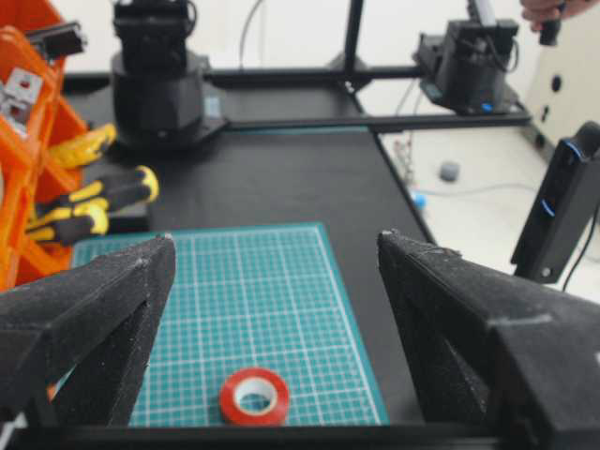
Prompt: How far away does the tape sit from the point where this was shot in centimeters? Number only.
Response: 53.2

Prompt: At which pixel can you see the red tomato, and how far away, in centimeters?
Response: not in the image

